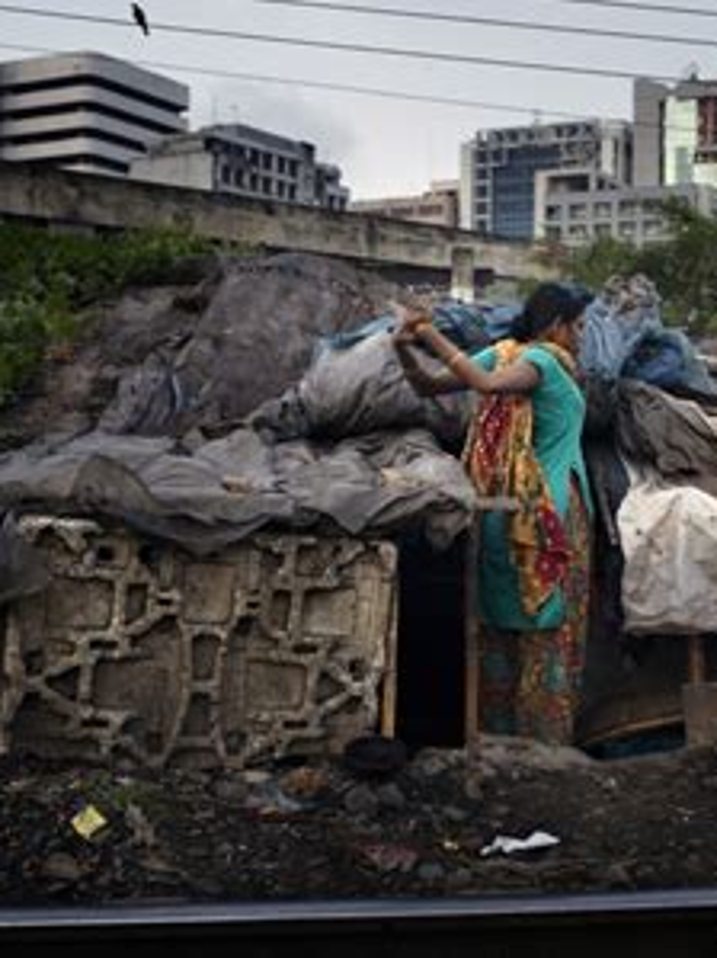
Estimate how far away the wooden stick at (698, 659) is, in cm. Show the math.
Endpoints: (696, 634), (697, 685)
Real size ~ 25.1 cm
Size in the image = sqrt((697 - 696)**2 + (685 - 634)**2) = 51 px
Focal length ~ 1330 px
Distance from the camera = focal length * real size / size in the image = 1330 * 25.1 / 51 = 654.6 cm
